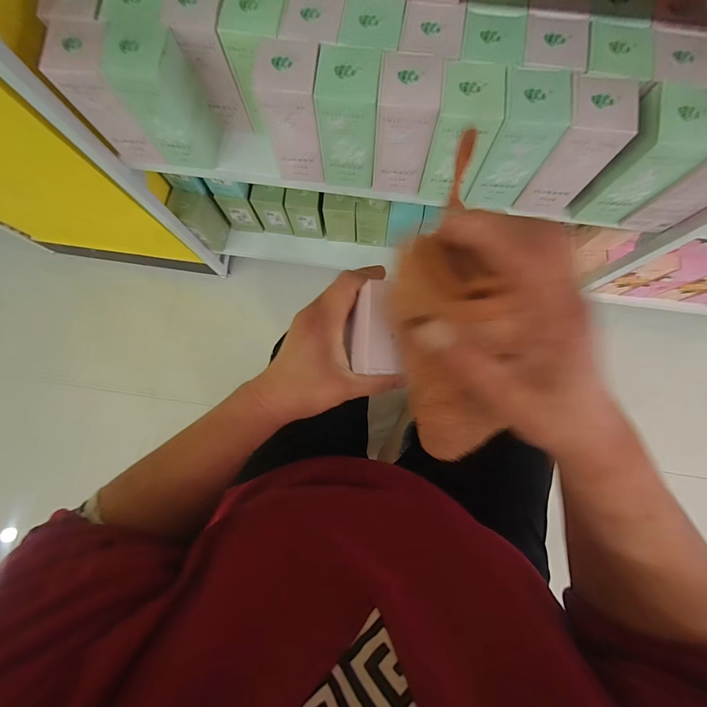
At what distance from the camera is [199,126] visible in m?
0.444

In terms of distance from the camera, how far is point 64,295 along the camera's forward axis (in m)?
1.546

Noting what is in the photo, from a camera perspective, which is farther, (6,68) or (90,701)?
(6,68)

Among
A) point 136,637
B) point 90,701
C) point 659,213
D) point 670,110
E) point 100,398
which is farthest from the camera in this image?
point 100,398

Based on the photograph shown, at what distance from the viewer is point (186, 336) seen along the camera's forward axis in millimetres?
1104

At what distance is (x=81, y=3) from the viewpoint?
0.369 meters

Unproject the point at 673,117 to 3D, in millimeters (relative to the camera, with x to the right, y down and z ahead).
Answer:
(305, -225, 332)

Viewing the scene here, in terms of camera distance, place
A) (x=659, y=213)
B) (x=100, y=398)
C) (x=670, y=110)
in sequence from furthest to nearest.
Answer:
(x=100, y=398), (x=659, y=213), (x=670, y=110)

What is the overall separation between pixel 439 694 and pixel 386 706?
0.025 meters

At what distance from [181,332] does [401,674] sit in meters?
1.123

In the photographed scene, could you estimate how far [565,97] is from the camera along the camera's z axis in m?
0.342

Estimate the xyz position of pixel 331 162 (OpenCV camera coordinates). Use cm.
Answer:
(-2.7, -24.0, 43.6)

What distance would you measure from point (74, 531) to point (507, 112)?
50.1 cm

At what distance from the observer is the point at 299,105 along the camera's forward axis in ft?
1.187

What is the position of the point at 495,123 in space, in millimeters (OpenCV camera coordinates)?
(142, -229, 347)

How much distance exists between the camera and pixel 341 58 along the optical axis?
353 millimetres

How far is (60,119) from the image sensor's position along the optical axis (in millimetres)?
421

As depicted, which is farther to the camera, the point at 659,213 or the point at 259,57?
the point at 659,213

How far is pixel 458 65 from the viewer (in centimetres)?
35.0

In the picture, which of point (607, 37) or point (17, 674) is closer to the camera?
point (17, 674)

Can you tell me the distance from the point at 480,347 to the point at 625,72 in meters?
0.388

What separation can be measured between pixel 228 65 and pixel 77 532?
1.575 ft

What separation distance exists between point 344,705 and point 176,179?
0.758 meters
